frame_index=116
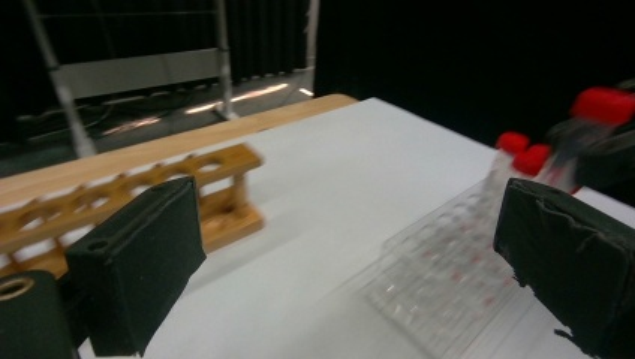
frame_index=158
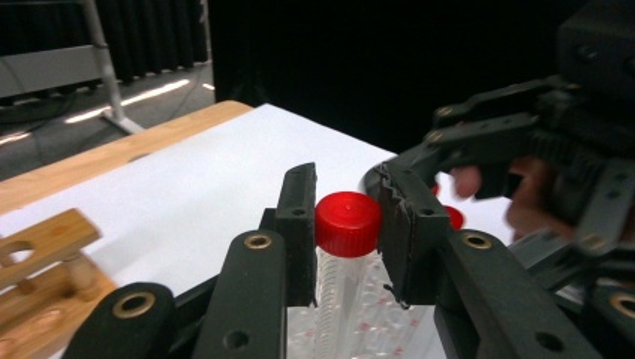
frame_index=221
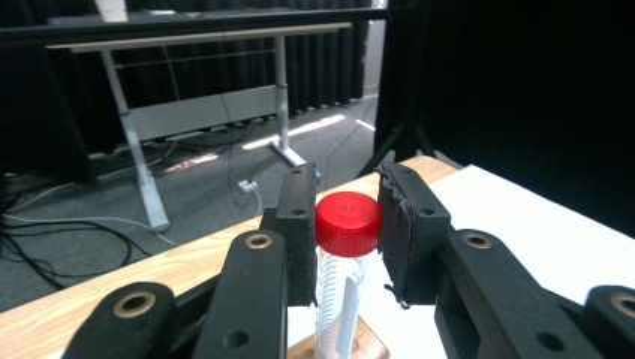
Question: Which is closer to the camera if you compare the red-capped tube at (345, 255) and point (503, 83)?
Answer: the red-capped tube at (345, 255)

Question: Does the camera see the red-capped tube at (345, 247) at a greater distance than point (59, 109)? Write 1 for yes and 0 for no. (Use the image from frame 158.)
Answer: 0

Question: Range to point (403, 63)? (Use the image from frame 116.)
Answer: 1.31 metres

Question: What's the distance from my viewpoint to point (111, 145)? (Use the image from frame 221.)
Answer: 1.84 metres

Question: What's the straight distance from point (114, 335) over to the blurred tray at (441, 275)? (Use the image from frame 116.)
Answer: 0.20 metres

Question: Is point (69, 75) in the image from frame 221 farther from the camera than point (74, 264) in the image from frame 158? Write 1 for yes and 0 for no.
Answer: 1

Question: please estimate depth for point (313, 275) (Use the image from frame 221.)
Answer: 0.08 metres

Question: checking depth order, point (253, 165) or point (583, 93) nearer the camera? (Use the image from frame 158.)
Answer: point (583, 93)

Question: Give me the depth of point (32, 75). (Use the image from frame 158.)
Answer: 1.34 metres

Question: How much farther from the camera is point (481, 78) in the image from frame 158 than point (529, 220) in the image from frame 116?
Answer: 0.77 metres

